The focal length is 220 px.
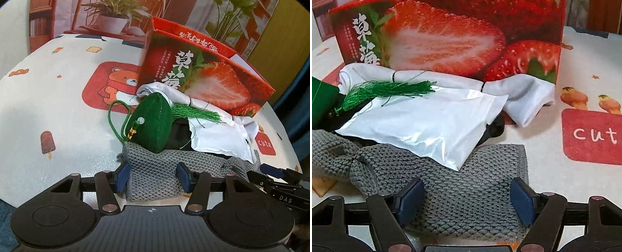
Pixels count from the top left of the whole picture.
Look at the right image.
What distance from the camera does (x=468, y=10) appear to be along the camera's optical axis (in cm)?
21.3

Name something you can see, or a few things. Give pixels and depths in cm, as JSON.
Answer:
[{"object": "white pouch", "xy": [429, 125], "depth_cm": 20.1}, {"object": "tassel", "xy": [382, 92], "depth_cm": 26.5}, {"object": "grey knitted cloth", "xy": [465, 192], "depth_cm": 14.5}, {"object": "red strawberry box", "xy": [453, 32], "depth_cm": 23.5}]

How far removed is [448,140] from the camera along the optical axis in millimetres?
185

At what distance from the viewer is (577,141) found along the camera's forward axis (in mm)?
204

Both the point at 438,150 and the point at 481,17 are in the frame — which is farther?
the point at 481,17

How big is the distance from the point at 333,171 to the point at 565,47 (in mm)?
404

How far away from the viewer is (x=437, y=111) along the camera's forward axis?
21.8 cm

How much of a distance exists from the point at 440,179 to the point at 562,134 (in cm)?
13.0

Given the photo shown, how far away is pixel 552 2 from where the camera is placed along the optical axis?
184mm

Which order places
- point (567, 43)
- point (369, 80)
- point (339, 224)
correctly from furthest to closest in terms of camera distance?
1. point (567, 43)
2. point (369, 80)
3. point (339, 224)

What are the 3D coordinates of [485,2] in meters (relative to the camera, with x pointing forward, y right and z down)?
(0.203, 0.019, -0.124)

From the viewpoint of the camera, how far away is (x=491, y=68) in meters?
0.26

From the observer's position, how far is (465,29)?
0.752 feet

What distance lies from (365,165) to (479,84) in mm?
153

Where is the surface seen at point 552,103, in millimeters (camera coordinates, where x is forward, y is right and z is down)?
(244, 97, -26)

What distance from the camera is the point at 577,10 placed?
548 mm

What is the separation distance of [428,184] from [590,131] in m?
0.17

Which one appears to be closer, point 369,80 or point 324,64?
point 369,80
